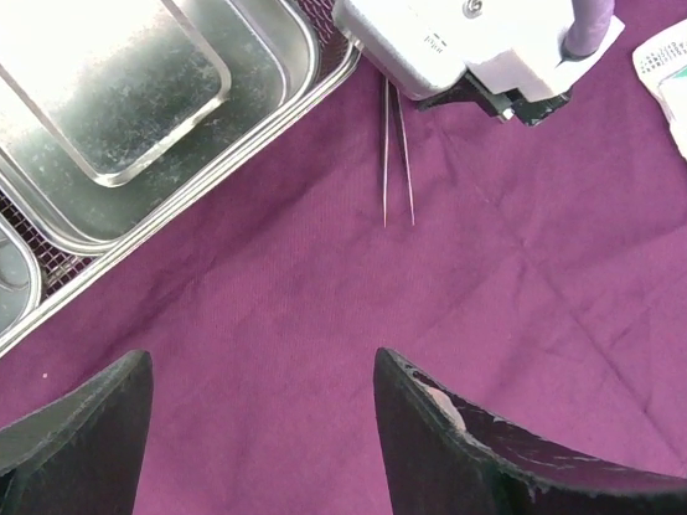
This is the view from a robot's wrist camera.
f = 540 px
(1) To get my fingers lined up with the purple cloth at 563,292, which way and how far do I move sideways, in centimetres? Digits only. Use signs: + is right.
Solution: 18.5
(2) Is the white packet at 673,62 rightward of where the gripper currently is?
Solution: Yep.
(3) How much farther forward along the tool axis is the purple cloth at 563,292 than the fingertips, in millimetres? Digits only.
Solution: 128
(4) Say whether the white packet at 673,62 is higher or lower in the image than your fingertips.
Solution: Higher.
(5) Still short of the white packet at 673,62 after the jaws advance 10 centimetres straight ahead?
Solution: Yep.
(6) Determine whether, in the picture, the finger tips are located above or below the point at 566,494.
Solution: Above.
